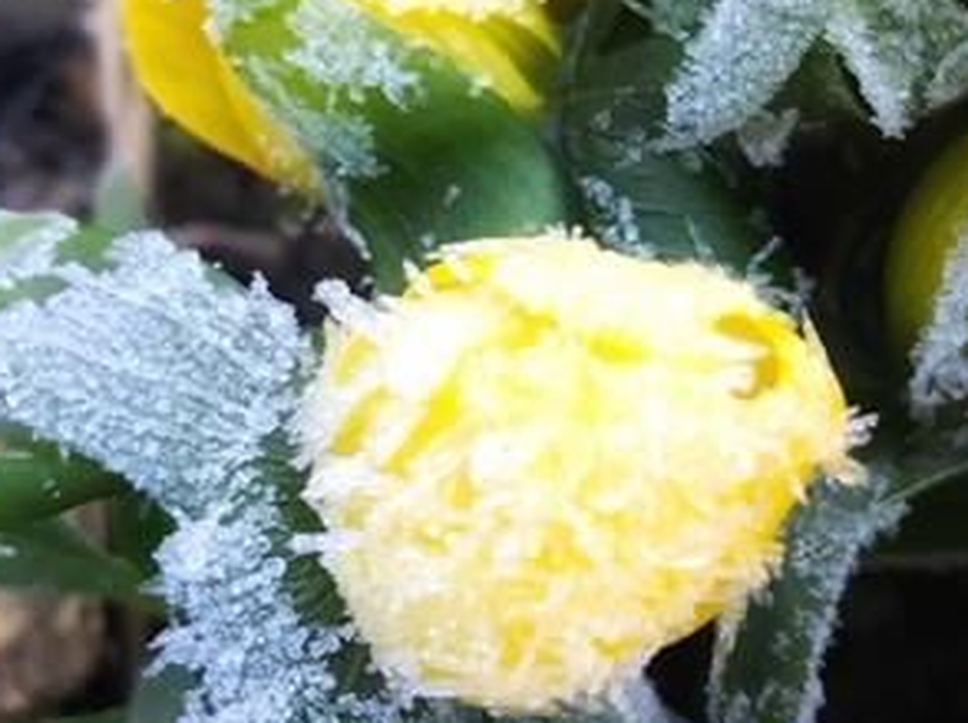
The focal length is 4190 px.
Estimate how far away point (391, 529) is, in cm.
14.1
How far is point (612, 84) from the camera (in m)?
0.161
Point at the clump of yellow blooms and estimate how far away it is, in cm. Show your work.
Location: (556, 463)
Edges: (325, 556), (827, 364)
Apparent size = √((827 − 325)² + (556 − 364)²) = 537 px
Real size ≈ 1.8 cm
Depth = focal length × real size ÷ apparent size = 4190 × 1.8 ÷ 537 = 14.0 cm
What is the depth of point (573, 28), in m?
0.164
